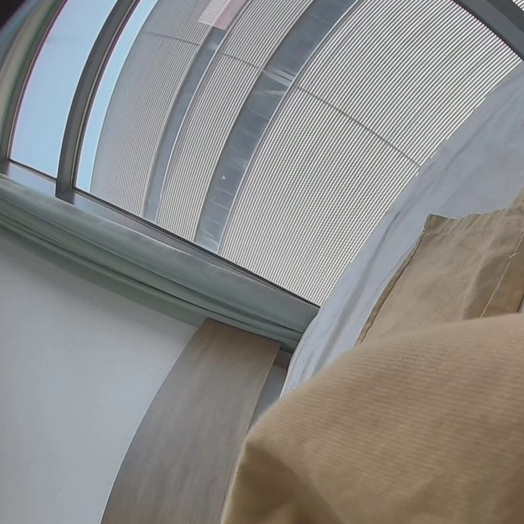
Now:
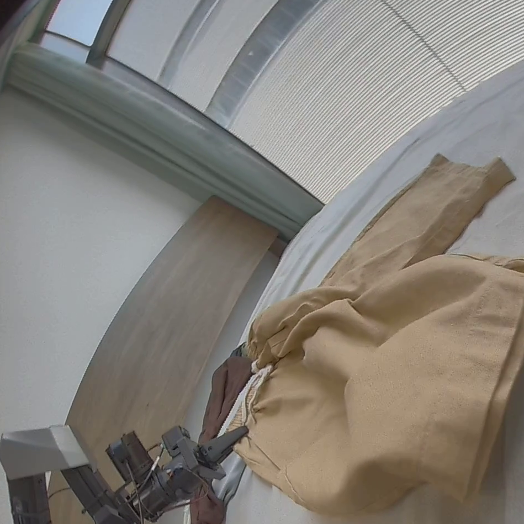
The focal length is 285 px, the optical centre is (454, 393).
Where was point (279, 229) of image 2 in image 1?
[280, 341]
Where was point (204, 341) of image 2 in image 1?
[223, 473]
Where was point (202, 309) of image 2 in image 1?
[216, 439]
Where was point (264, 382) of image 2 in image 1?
out of view
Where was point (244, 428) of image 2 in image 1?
out of view
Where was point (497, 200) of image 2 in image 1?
out of view
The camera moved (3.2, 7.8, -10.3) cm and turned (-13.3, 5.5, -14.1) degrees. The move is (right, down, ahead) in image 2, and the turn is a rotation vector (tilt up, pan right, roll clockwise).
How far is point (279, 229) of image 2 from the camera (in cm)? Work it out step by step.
Match in image 1: (280, 341)
Lens distortion: too large to triangulate
Depth by eye ≈ 115.7 cm
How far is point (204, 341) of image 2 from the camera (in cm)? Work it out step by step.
Match in image 1: (223, 473)
Lens distortion: too large to triangulate
Depth by eye ≈ 85.2 cm
